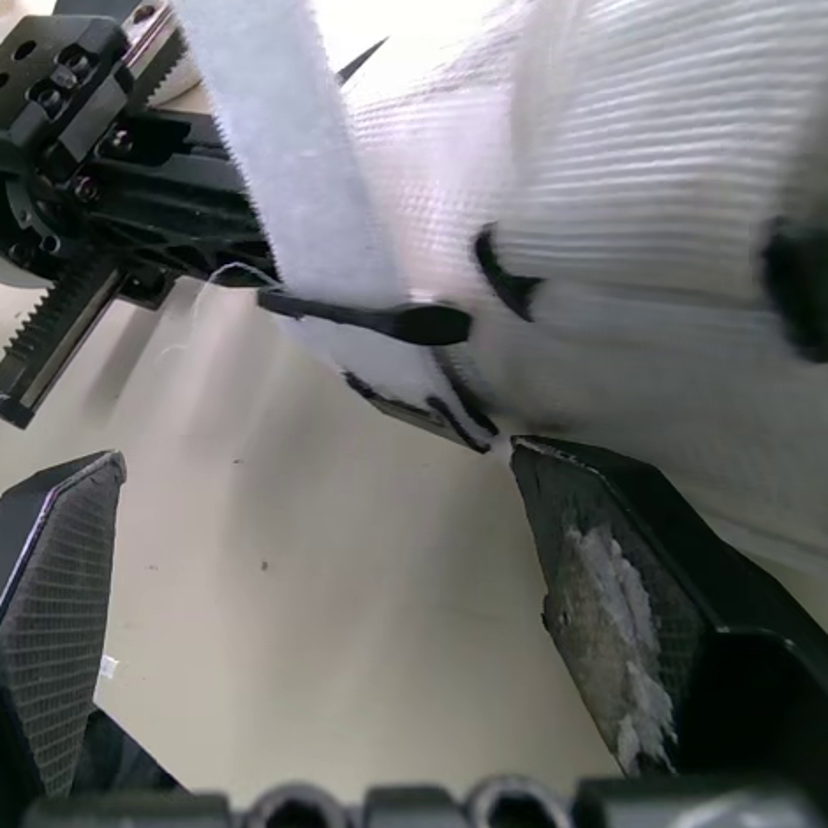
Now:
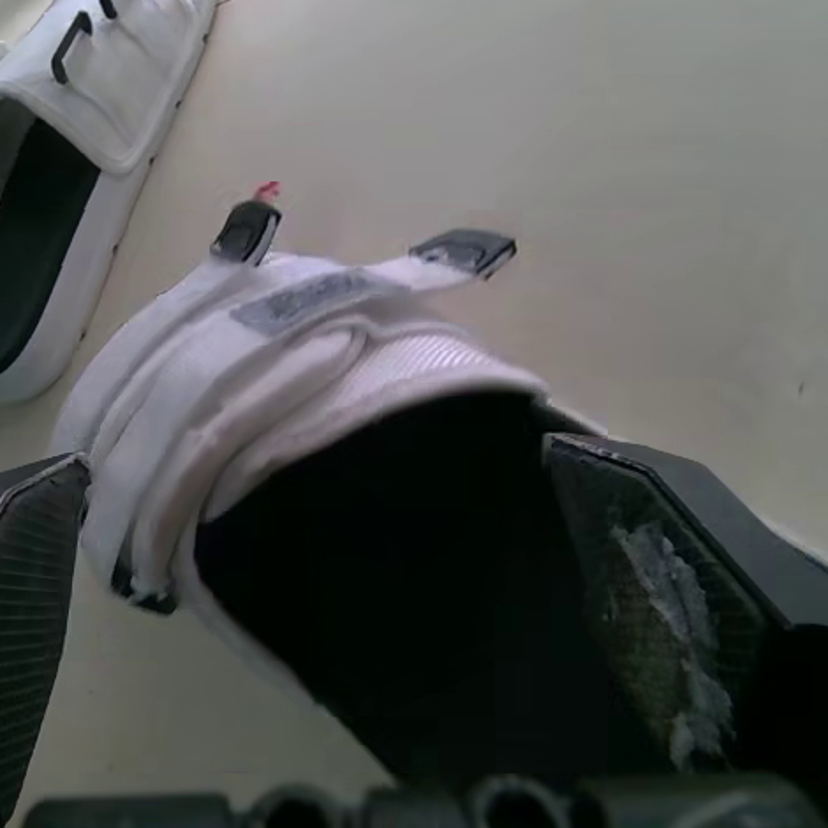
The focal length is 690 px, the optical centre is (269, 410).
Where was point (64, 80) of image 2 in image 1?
out of view
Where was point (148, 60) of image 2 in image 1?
out of view
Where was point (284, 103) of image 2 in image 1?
out of view
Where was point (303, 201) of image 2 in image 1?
out of view
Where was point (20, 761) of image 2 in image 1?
on the gripper
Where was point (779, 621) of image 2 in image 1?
on the gripper
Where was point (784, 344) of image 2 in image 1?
out of view
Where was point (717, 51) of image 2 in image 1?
out of view
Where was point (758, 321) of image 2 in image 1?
out of view
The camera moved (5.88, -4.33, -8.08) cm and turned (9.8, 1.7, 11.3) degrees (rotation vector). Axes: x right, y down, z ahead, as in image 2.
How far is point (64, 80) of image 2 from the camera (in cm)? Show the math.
Same point in image 1: out of view, so can't triangulate
Depth by eye ≈ 29.8 cm
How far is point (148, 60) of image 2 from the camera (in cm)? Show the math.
Same point in image 1: out of view, so can't triangulate
Depth by eye ≈ 32.5 cm
